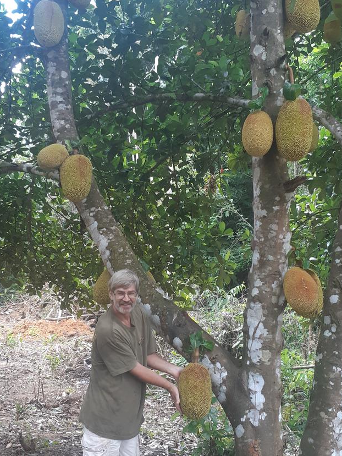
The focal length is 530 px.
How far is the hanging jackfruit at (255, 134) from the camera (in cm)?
207.0
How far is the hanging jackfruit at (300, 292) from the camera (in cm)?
210.0
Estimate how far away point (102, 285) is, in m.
2.619
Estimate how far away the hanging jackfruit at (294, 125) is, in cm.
206.8
